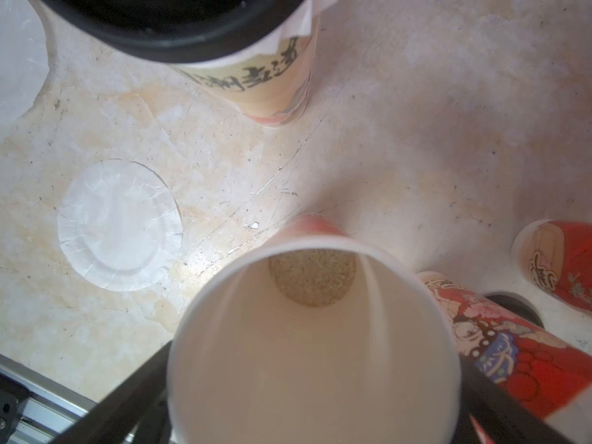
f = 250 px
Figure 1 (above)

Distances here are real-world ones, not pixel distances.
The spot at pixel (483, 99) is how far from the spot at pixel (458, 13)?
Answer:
7.1 centimeters
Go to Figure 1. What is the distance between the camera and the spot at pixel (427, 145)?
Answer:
22.3 centimeters
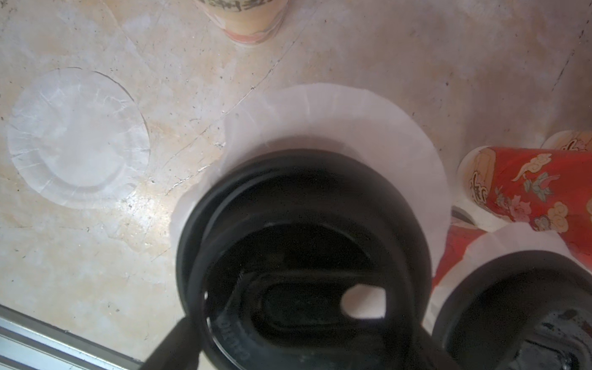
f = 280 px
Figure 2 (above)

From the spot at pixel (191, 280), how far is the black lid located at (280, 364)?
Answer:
3.9 centimeters
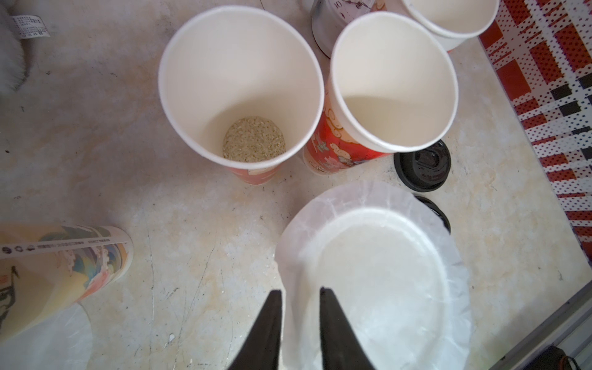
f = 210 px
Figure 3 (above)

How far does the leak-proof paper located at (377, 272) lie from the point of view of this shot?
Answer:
11.1 centimeters
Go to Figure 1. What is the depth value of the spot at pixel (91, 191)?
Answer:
24.2 centimeters
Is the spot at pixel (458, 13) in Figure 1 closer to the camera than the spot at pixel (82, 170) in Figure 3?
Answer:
yes
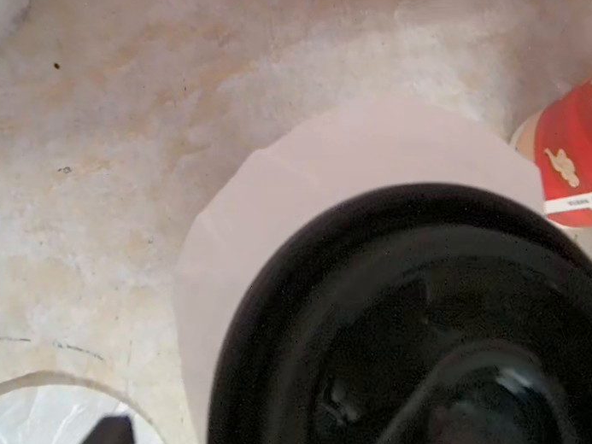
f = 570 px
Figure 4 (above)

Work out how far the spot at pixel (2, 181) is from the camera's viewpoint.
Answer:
27.0 centimeters
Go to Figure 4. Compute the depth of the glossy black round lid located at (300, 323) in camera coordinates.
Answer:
10.2 centimeters
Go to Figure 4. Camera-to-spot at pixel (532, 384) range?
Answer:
10.1 centimeters
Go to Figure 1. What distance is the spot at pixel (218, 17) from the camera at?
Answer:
5.7 centimeters
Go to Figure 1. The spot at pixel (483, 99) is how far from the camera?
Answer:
21.5 centimeters
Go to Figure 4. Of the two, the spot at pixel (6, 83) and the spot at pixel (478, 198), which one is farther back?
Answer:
the spot at pixel (6, 83)
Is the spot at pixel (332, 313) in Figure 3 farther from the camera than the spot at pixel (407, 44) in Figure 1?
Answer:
no
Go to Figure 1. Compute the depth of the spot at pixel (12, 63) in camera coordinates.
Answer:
22.5 centimeters
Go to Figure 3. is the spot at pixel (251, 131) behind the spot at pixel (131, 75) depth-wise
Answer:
no
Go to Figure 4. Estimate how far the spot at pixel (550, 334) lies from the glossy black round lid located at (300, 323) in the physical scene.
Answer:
4.4 centimeters
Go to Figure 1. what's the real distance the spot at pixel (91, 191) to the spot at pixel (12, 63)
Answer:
11.9 centimeters
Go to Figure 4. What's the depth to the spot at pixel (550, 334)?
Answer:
10.6 centimeters
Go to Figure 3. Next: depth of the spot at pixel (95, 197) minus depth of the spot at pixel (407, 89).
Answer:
7.2 centimeters
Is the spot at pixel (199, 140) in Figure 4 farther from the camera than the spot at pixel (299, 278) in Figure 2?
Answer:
yes
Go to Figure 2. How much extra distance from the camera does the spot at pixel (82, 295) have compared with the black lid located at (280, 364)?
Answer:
19.9 centimeters
